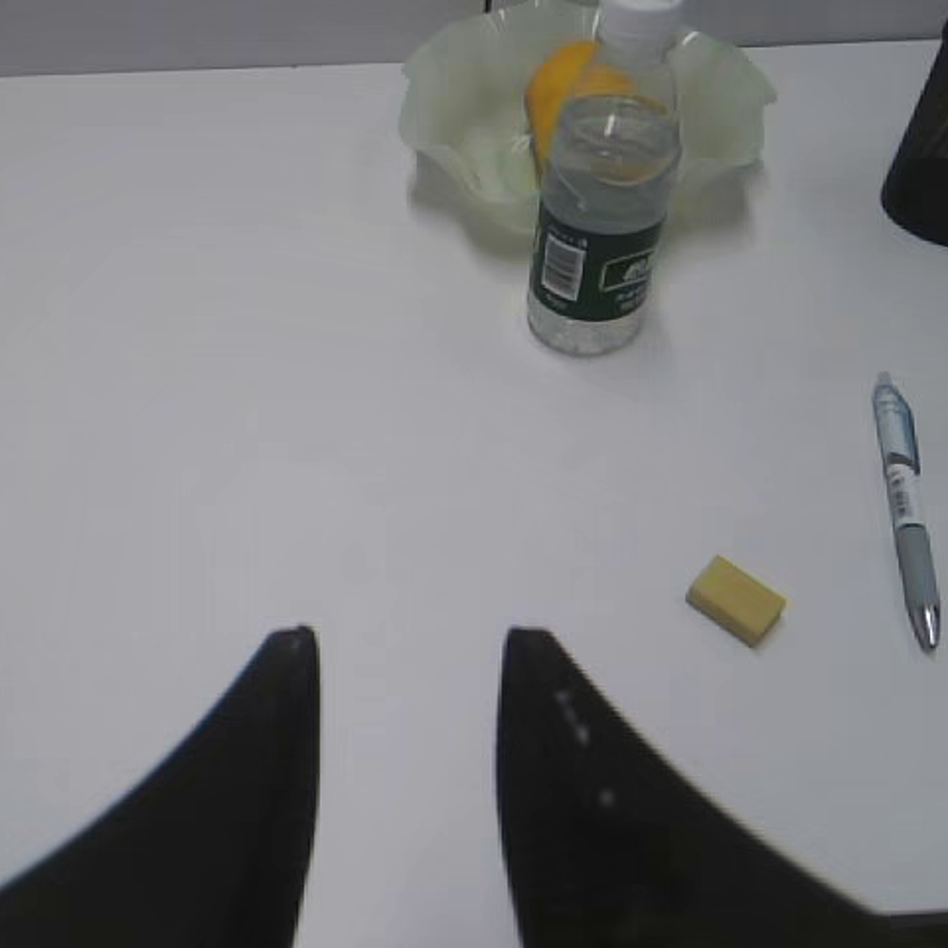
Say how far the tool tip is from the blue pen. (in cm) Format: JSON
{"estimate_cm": 36.4}
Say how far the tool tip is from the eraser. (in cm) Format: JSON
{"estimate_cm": 29.9}
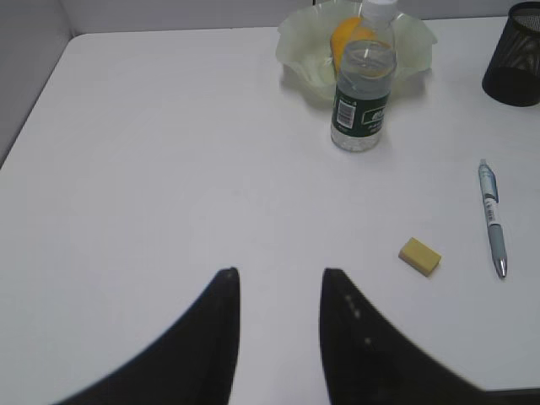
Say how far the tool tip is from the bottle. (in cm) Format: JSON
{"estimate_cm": 34.8}
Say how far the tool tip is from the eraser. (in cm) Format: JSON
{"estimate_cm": 29.9}
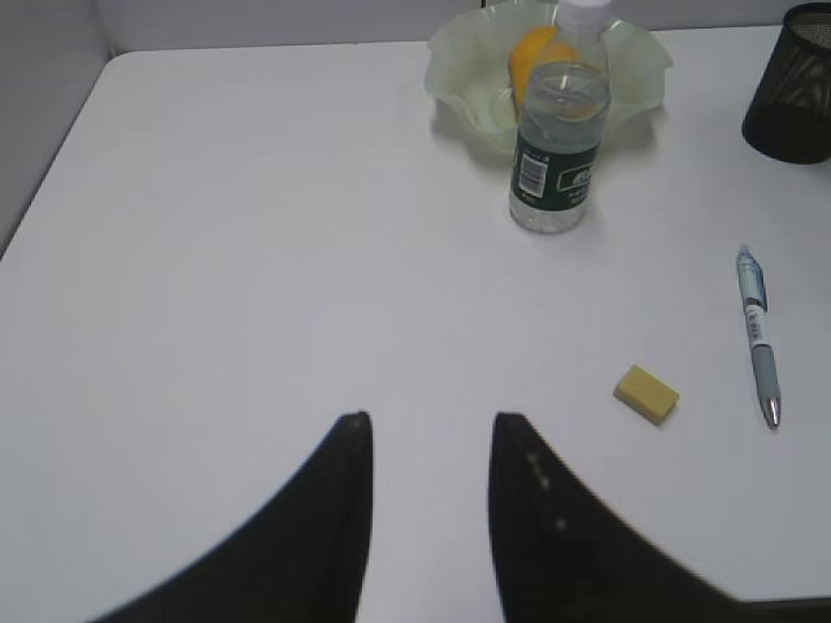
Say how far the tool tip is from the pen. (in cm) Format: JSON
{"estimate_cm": 36.4}
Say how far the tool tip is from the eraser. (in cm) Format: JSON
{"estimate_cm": 29.9}
